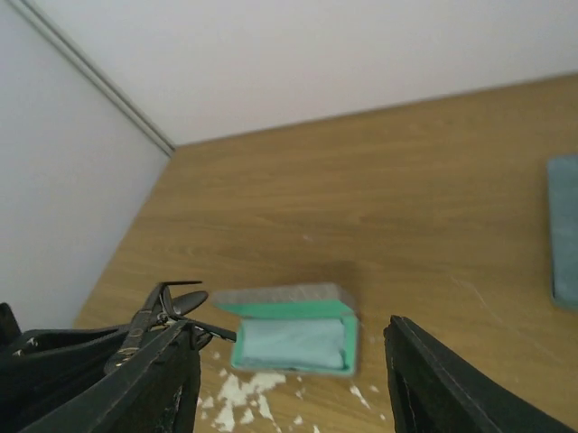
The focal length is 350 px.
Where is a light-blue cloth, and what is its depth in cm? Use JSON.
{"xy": [298, 343], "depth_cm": 41.9}
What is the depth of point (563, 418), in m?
0.279
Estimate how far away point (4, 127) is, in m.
0.626
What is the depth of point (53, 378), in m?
0.182
